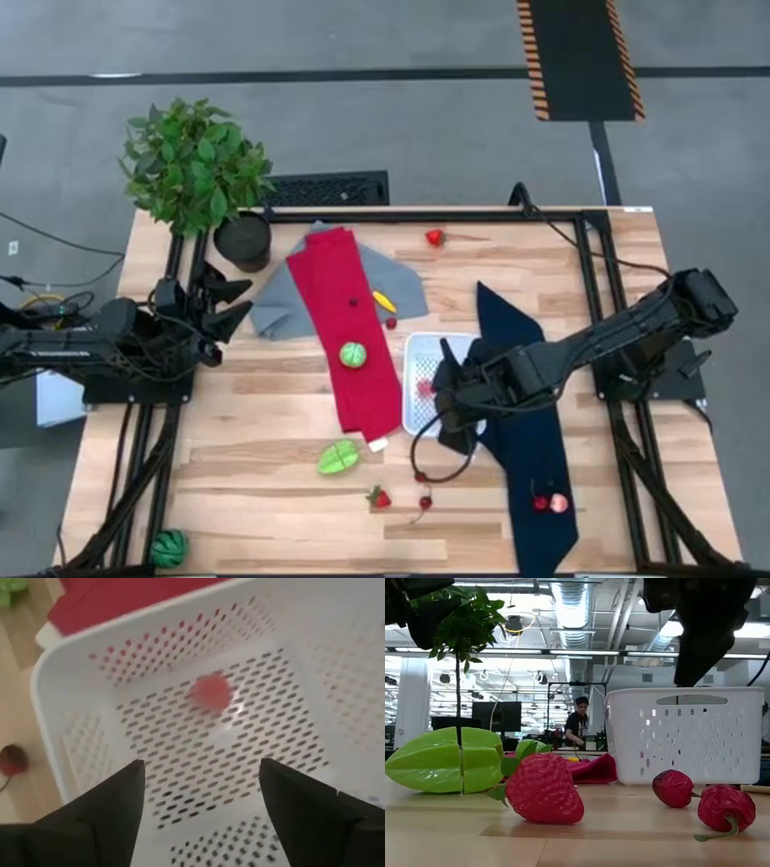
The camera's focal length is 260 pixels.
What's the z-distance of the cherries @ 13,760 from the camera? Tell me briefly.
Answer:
It's about 19.5 cm away.
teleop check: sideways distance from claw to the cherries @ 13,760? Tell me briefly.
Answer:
Around 13.5 cm to the left.
